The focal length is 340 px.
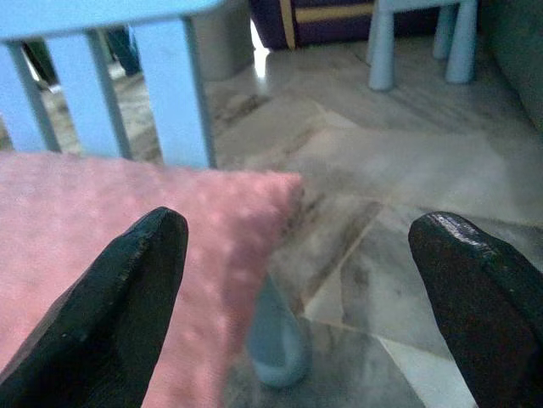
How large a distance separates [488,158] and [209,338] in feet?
2.910

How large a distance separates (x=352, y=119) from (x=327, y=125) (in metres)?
0.083

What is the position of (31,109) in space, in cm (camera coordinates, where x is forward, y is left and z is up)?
(35.5, 24.7, 9.8)

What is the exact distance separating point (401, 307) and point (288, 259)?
0.231 metres

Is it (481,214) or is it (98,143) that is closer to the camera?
(98,143)

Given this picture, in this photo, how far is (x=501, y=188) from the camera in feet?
2.521

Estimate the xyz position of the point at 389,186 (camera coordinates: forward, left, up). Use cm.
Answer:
(81.7, -28.0, 4.1)

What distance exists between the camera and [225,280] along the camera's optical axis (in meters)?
0.191

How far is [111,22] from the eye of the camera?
283 millimetres

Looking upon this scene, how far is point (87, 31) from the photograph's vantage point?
11.79 inches

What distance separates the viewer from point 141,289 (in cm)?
7.0

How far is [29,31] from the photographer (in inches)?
12.35

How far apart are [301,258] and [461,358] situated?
63.4 centimetres

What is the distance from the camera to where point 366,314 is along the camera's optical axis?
59.2 cm

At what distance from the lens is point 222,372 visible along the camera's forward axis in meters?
0.169

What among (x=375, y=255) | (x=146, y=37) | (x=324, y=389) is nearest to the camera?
(x=146, y=37)

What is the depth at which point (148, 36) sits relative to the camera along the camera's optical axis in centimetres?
27.7

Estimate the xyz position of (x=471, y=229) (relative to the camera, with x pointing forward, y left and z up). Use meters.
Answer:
(0.084, -0.049, -0.006)

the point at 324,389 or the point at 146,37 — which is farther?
the point at 324,389

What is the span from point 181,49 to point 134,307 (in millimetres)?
256

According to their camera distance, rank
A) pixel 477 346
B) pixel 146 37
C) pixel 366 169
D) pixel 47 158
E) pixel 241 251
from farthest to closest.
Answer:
pixel 366 169
pixel 47 158
pixel 146 37
pixel 241 251
pixel 477 346

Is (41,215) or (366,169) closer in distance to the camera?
(41,215)

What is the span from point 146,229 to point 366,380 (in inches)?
20.66
